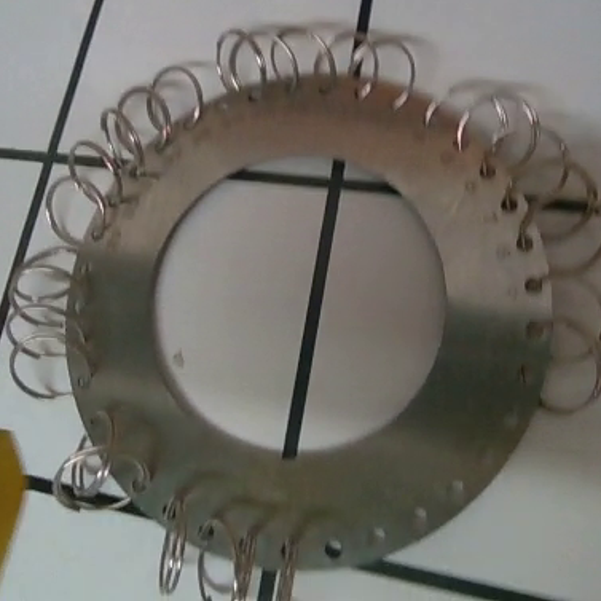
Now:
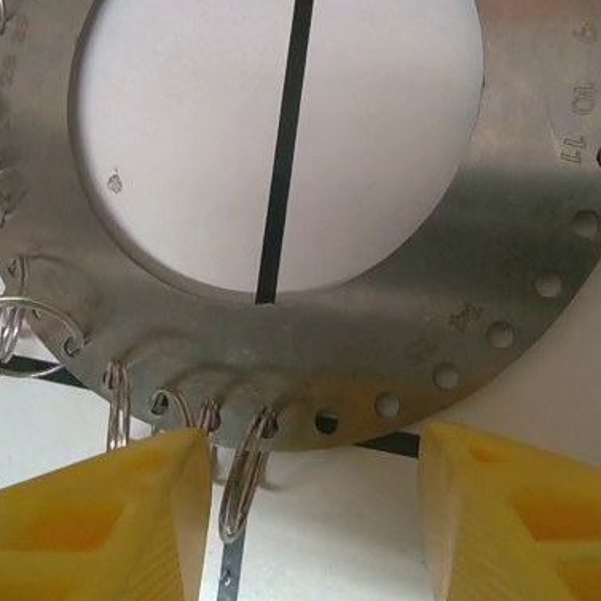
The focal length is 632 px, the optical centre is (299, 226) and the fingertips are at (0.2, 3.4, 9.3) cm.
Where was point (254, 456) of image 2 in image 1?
[282, 575]
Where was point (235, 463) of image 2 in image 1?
[263, 580]
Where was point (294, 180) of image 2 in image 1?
[313, 367]
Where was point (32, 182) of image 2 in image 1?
[115, 353]
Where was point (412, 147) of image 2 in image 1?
[398, 351]
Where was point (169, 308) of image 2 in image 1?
[218, 457]
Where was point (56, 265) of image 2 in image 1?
[130, 419]
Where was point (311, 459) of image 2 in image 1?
[322, 579]
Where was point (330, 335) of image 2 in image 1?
[338, 482]
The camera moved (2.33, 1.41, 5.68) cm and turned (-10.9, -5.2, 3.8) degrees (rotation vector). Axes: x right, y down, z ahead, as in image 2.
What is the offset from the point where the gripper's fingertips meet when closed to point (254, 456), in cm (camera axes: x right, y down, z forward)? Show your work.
Match in image 1: (282, 575)
Lens distortion: small
Without the rotation = (282, 575) rotated by (10.9, 5.2, -3.8) degrees = (356, 431)
Disparity in x = 356 - 254 = 102 px
Pixels from centre = 356 - 299 = 57 px
Depth = (focal length * move right - pixels from centre * move ahead) / disparity = (632 * 2.33 - 57 * 5.68) / 102 = (1472.56 - 323.76) / 102 = 1148.8 / 102 = 11.3 cm
Right of the camera = (x - centre x) * depth / focal length = (254 - 299) * 11.3 / 632 = -0.8 cm
Down from the camera = (y - centre y) * depth / focal length = (456 - 226) * 11.3 / 632 = 4.1 cm
Offset = (right, down, depth) - fingertips = (-0.8, 4.1, 11.3) - (0.2, 3.4, 9.3) = (-1.0, 0.7, 2.0) cm
Would the fingertips close on that exact spot? maybe
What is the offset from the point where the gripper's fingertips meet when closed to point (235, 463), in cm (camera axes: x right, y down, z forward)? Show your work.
Match in image 1: (263, 580)
Lens distortion: small
Without the rotation = (263, 580) rotated by (10.9, 5.2, -3.8) degrees = (339, 435)
Disparity in x = 339 - 235 = 104 px
Pixels from centre = 339 - 299 = 40 px
Depth = (focal length * move right - pixels from centre * move ahead) / disparity = (632 * 2.33 - 40 * 5.68) / 104 = (1472.56 - 227.2) / 104 = 1245.36 / 104 = 12.0 cm
Right of the camera = (x - centre x) * depth / focal length = (235 - 299) * 12.0 / 632 = -1.2 cm
Down from the camera = (y - centre y) * depth / focal length = (463 - 226) * 12.0 / 632 = 4.5 cm
Offset = (right, down, depth) - fingertips = (-1.2, 4.5, 12.0) - (0.2, 3.4, 9.3) = (-1.4, 1.1, 2.7) cm
Would the fingertips close on that exact spot? no
